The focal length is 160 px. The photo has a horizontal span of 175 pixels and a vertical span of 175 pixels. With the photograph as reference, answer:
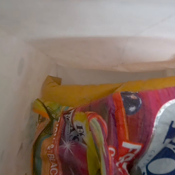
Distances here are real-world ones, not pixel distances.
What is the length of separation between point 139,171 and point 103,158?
1.9 cm

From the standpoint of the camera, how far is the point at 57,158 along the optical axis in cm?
10.2

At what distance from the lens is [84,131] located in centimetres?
9.7

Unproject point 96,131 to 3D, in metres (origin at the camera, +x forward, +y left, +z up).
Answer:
(0.087, -0.006, -0.022)

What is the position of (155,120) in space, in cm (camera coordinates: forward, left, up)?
(8.4, -3.8, -1.7)

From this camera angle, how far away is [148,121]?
0.085m

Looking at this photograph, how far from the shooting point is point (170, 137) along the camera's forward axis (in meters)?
0.082

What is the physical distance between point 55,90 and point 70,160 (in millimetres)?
54

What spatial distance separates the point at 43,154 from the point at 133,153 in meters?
0.057

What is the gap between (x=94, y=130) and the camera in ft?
0.289

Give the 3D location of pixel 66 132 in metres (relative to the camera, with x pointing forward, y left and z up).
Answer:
(0.106, 0.012, -0.026)

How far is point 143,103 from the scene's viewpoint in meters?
0.089

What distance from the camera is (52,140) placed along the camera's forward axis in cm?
10.7

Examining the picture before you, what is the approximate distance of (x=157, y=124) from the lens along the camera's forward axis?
84 mm

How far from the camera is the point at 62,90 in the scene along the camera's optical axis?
0.427ft
